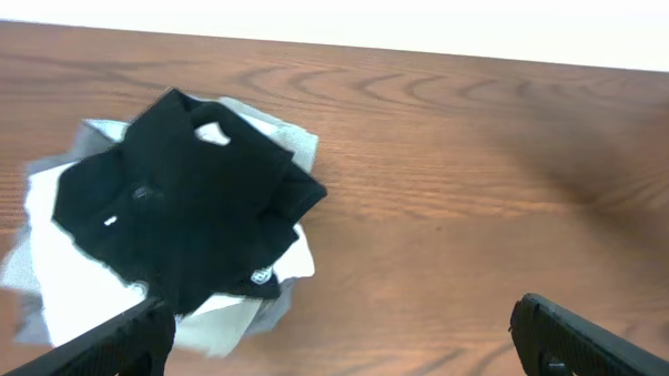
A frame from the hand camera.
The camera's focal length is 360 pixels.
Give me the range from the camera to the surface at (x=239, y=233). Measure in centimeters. 33.1 centimeters
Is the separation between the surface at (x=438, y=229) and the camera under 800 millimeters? yes
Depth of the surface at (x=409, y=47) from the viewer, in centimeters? 69.2 centimeters
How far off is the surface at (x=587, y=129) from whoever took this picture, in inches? 27.0 inches
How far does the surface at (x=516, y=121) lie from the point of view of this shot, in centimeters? 65.9 centimeters
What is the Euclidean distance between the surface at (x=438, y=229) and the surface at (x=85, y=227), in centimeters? 42.5 centimeters
